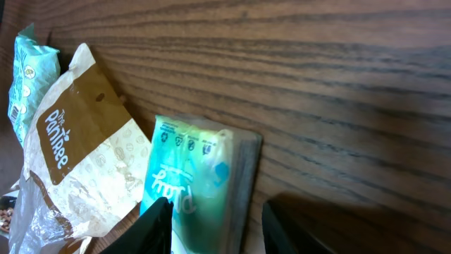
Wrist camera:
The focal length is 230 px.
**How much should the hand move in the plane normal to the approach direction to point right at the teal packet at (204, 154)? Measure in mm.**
left: 8; up: 21

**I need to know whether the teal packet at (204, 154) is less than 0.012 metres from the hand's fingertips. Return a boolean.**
false

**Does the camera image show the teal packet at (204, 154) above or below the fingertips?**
above

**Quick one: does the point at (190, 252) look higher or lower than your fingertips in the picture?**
lower

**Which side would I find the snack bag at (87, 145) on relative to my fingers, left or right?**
left

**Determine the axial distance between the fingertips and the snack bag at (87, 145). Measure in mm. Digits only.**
55

